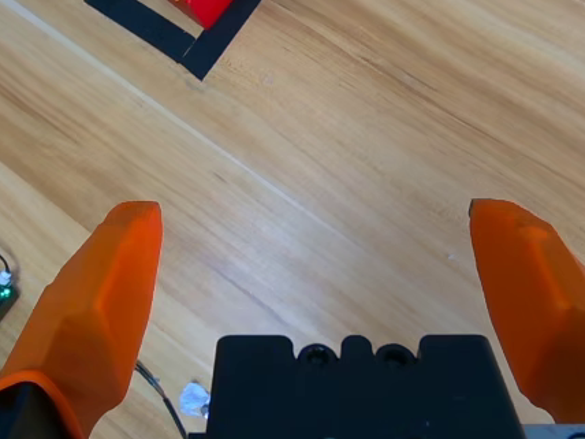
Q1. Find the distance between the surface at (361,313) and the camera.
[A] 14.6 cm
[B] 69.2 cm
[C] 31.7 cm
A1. [C] 31.7 cm

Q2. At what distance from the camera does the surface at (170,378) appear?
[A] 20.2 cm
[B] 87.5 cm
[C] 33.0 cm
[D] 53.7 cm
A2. [C] 33.0 cm

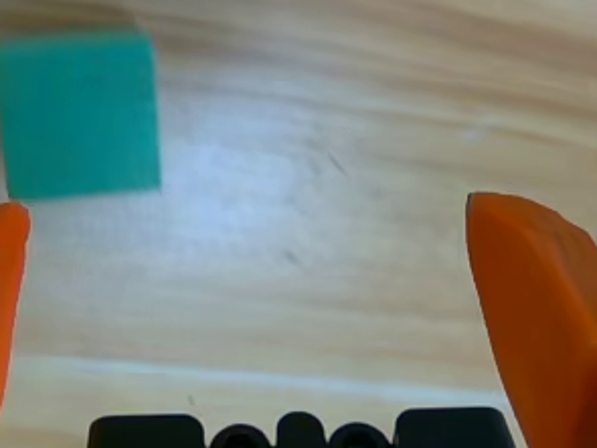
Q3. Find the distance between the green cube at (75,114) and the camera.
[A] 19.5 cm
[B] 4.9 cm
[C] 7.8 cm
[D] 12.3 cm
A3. [A] 19.5 cm

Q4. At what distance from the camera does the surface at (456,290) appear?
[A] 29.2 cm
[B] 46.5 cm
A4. [A] 29.2 cm

